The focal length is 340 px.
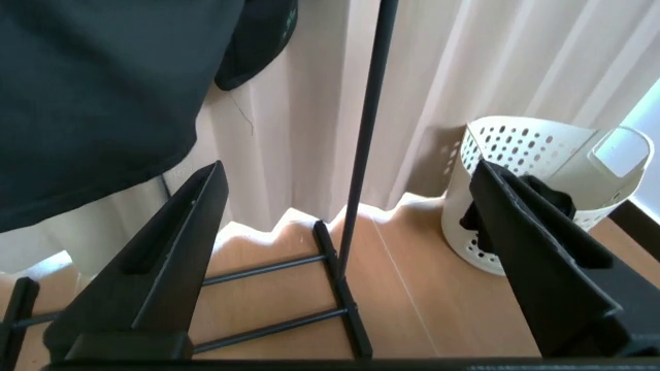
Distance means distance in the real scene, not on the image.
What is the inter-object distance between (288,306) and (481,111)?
74.2cm

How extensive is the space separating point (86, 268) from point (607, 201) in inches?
52.16

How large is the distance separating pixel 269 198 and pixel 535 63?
77.7 cm

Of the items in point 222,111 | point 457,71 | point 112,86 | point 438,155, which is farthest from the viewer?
point 438,155

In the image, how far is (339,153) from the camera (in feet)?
2.820

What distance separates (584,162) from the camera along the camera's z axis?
0.948 metres

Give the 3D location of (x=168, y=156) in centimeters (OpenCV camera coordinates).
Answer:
(-17.3, -3.0, 36.9)

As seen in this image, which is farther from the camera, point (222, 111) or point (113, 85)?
point (222, 111)

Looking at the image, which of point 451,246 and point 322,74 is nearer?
point 322,74

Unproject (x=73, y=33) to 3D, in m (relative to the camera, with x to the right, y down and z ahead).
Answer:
(-0.176, -0.104, 0.234)

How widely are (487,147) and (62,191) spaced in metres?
1.068

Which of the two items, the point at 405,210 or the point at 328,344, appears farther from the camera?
the point at 405,210

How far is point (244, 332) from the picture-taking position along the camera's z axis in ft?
2.618

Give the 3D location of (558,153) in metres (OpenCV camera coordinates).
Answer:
(0.691, -0.092, 1.004)

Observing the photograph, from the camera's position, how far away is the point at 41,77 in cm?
22.9

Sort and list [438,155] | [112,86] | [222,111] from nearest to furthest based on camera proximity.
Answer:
[112,86] < [222,111] < [438,155]

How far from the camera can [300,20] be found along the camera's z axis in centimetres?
65.2

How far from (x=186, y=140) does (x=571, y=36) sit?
3.067 feet

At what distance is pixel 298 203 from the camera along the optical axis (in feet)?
3.375

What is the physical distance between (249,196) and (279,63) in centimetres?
35.6

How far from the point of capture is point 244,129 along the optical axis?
72.3 cm

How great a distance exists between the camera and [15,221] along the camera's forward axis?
0.261m

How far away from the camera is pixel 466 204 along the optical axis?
0.905 m
